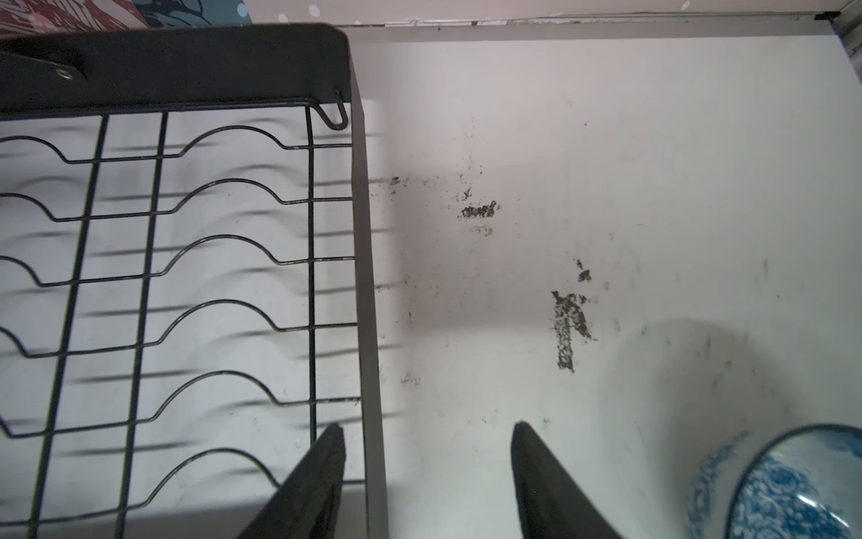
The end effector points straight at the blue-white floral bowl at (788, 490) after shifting 19.4 cm right and 8.6 cm down.
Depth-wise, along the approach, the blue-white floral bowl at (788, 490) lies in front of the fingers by 3.0 cm.
